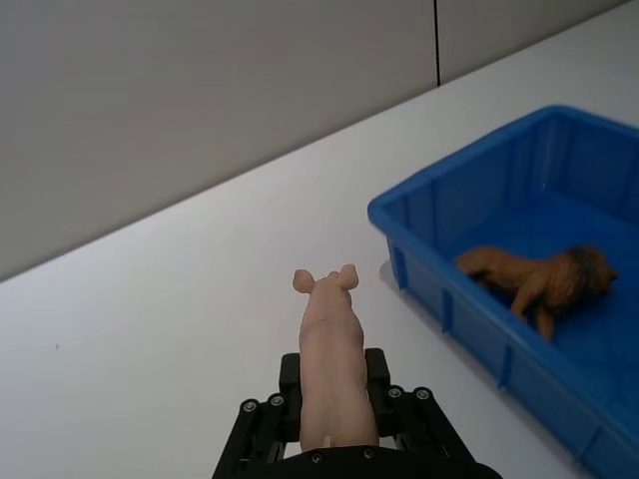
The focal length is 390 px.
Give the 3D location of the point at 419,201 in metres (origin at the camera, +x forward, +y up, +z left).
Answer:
(0.259, 0.021, -0.065)

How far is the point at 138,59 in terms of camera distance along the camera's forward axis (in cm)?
36.7

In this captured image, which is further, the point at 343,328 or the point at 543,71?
the point at 543,71

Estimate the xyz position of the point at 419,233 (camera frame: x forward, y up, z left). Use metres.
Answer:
(0.274, 0.000, -0.069)

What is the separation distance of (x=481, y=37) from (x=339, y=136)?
24.2 centimetres

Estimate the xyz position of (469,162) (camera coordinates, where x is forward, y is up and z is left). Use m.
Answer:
(0.264, 0.048, -0.100)

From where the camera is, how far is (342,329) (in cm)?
16.2

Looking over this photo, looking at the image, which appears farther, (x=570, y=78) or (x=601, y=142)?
(x=570, y=78)

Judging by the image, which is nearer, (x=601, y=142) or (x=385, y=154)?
(x=601, y=142)

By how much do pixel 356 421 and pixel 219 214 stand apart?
11.87 inches

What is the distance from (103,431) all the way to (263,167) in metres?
0.298

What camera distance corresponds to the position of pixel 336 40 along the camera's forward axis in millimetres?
437

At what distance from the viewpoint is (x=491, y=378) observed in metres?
0.226

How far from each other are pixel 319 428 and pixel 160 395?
0.546ft

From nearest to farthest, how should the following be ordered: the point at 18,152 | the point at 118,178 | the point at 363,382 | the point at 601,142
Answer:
the point at 363,382 → the point at 601,142 → the point at 18,152 → the point at 118,178

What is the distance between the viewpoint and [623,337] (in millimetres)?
217

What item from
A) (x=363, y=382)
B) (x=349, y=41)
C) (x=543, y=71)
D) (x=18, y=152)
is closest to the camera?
(x=363, y=382)

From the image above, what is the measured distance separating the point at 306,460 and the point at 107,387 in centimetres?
21.5

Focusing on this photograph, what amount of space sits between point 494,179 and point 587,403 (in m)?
0.180

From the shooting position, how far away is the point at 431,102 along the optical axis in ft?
1.591

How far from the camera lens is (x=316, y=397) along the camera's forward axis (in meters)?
0.146

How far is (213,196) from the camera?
0.432 m

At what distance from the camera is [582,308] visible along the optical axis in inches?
9.34
